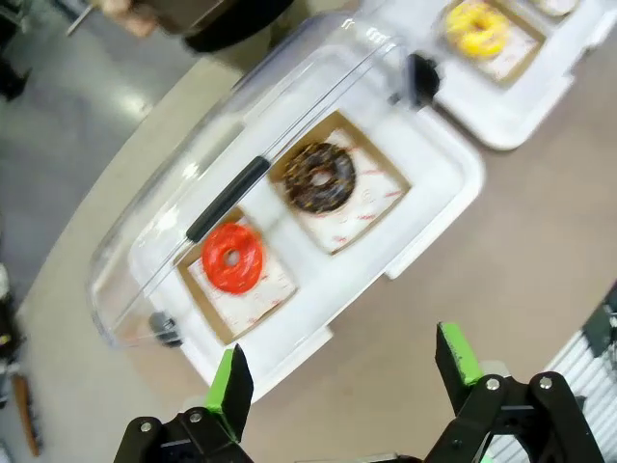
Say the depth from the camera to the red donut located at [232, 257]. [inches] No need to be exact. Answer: 18 inches.
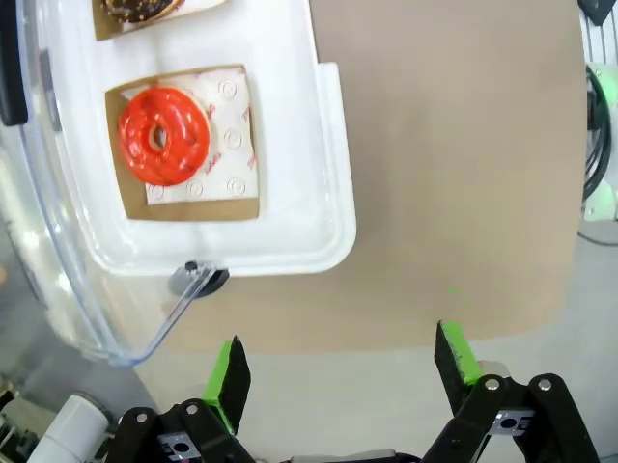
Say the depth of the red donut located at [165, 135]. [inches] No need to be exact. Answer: 11 inches.
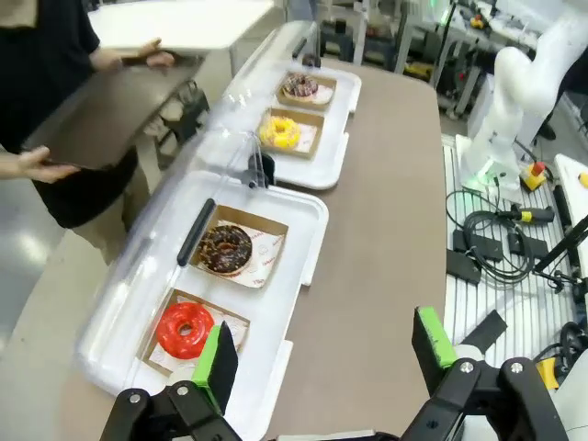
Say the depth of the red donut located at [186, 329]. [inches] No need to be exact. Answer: 19 inches.
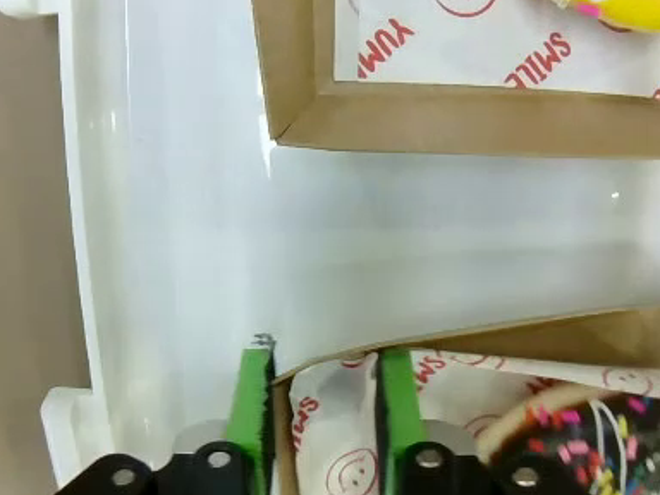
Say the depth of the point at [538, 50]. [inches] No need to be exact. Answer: 6 inches.
